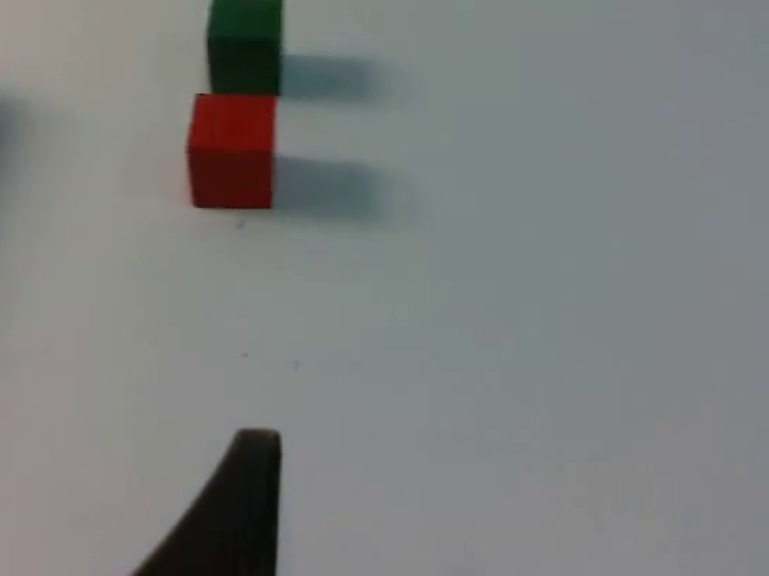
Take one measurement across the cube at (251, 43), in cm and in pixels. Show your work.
Physical size ~ 4.8 cm
Edge pixels: (207, 43), (281, 43)
Size in the image = 281 - 207 = 74 px
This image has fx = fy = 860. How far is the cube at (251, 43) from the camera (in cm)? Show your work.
Depth = focal length * physical size / size in the image = 860 * 4.8 / 74 = 55.8 cm
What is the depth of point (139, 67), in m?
0.621
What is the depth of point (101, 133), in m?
0.574
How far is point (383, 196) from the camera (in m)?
0.537
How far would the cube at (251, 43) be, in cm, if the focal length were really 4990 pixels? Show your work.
Depth = focal length * physical size / size in the image = 4990 * 4.8 / 74 = 323.7 cm
